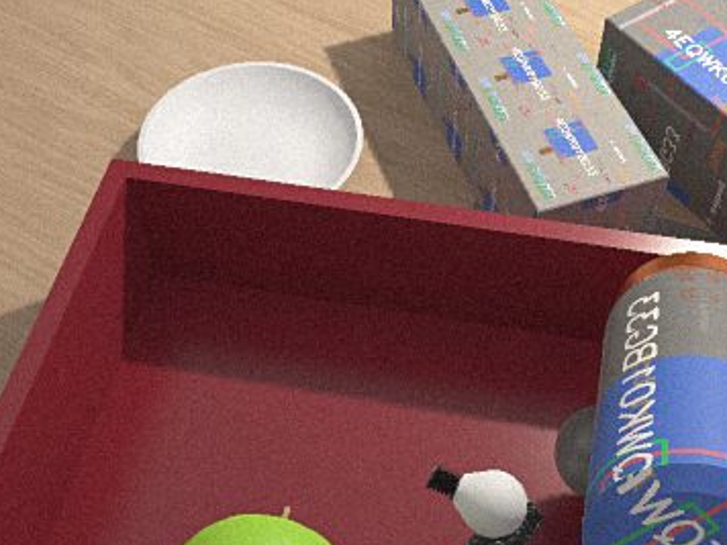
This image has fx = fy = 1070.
(1) how far away is the jar at (693, 446) from the camera in this shot
I need it in centimeters. Number only.
Solution: 31.3
(2) the surface at (352, 480) or the bowl at (256, 125) nearer to camera
Solution: surface at (352, 480)
(3) depth of the surface at (576, 476)
I need it in centimeters. Number only.
Solution: 42.2
